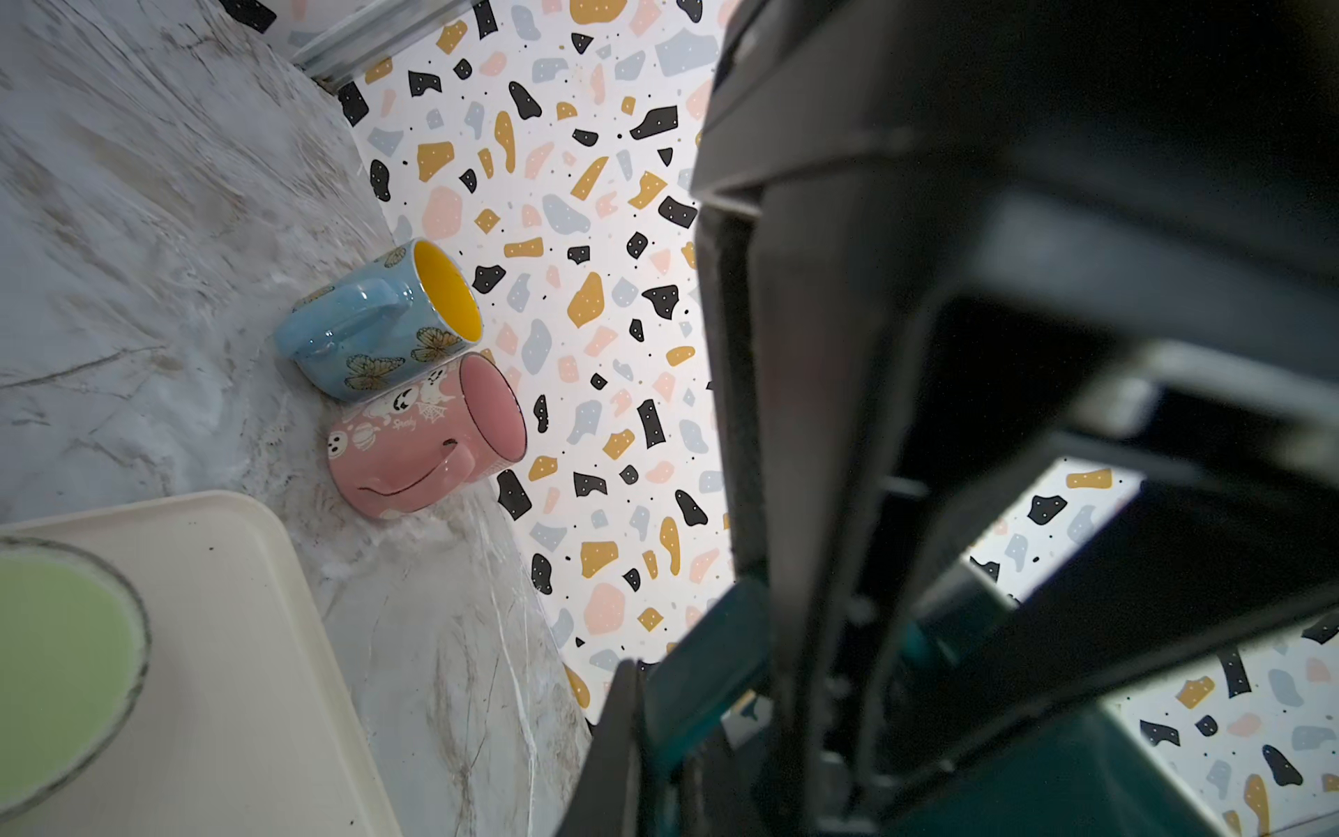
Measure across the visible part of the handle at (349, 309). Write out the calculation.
Physical size ≈ 7.9 cm
Edge pixels: (278, 348), (392, 286)
Size in the image = √((392 − 278)² + (348 − 286)²) = 130 px
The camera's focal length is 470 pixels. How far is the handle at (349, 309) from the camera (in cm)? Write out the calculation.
Distance = focal length × physical size / size in the image = 470 × 7.9 / 130 = 28.6 cm
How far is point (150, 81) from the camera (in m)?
0.323
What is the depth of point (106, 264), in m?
0.253
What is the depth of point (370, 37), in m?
0.554
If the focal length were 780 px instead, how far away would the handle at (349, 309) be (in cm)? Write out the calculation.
Distance = focal length × physical size / size in the image = 780 × 7.9 / 130 = 47.4 cm
